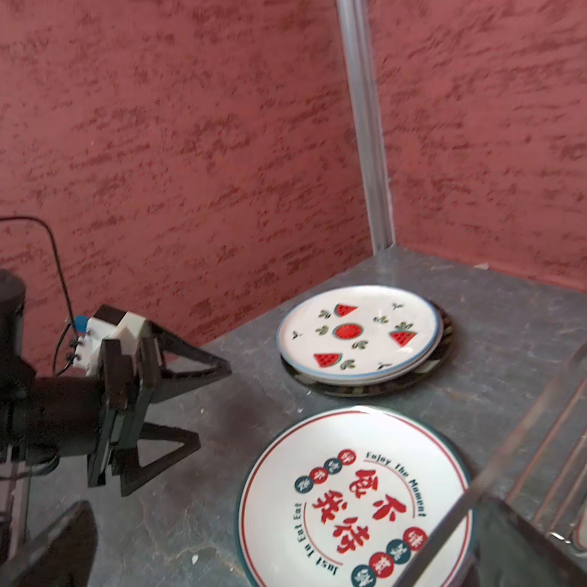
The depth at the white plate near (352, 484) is 35.7 centimeters.
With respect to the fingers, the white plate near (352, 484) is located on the right.
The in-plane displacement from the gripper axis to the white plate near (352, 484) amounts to 7.1 centimeters right and 21.2 centimeters down.
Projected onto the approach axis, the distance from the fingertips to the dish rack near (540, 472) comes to 16.7 centimeters.
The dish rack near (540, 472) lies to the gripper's right.
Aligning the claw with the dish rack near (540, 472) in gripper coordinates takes 22.2 centimeters right and 17.8 centimeters down.
